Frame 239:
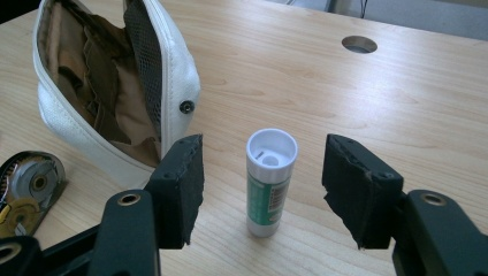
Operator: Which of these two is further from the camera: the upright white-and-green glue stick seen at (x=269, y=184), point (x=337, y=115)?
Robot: point (x=337, y=115)
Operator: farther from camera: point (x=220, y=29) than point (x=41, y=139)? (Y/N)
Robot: Y
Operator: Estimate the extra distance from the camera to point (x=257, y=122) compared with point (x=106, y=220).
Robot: 205 millimeters
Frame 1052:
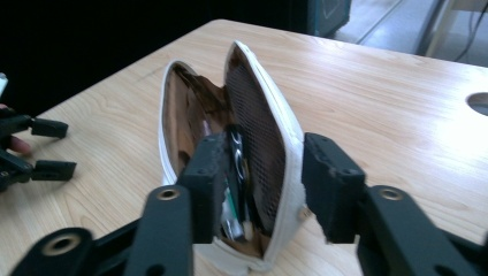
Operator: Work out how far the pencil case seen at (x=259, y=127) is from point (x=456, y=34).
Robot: 1838 millimeters
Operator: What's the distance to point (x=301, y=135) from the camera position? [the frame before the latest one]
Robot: 252 millimeters
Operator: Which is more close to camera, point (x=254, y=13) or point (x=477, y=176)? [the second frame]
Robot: point (x=477, y=176)
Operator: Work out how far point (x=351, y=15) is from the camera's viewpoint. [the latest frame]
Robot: 1985 millimeters
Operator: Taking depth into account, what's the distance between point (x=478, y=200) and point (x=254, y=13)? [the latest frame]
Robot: 1190 millimeters
